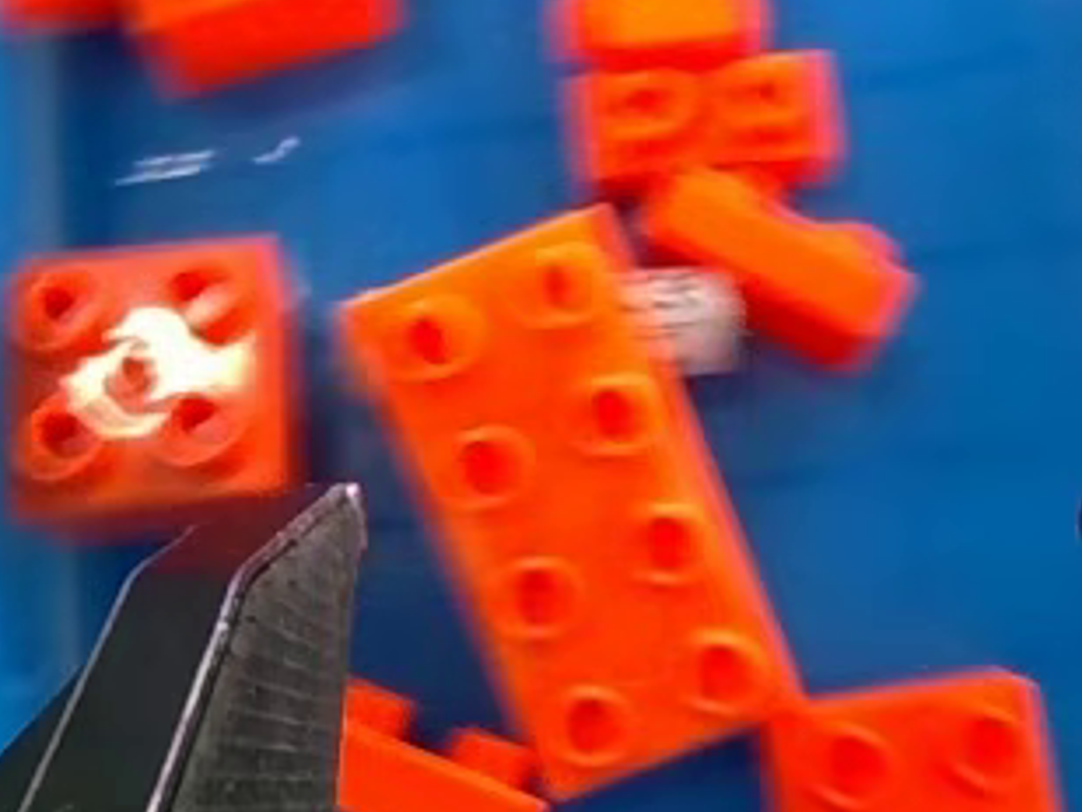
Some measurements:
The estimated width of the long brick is 3.0 cm.
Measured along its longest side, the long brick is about 5.9 cm.
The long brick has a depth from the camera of 15.0 cm.
